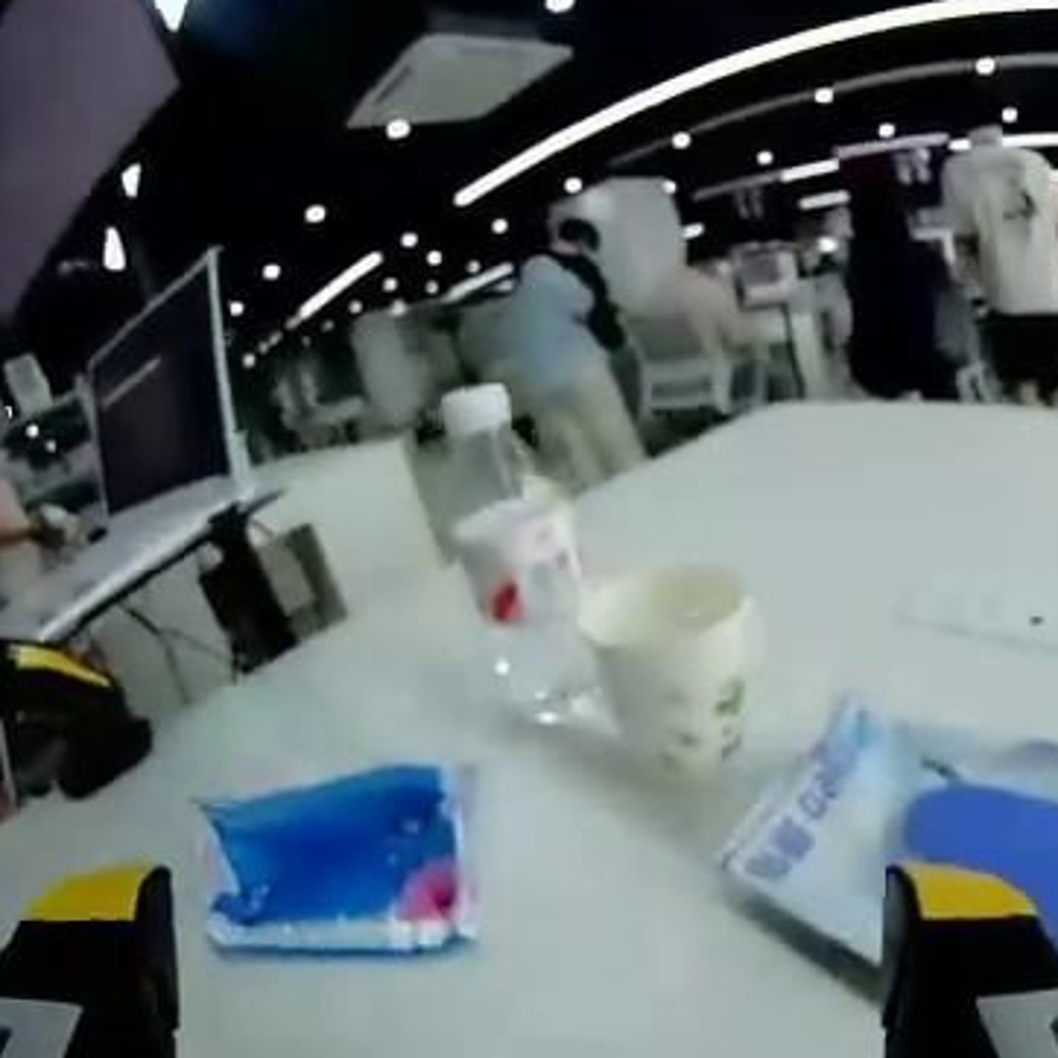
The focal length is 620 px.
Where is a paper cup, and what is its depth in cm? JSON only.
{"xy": [676, 659], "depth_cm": 21.9}
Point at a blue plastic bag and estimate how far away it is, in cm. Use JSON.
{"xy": [352, 863], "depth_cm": 24.4}
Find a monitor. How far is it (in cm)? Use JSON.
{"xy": [165, 419], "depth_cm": 56.0}
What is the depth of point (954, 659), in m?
0.27
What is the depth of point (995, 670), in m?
0.25
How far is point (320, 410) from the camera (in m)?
4.46
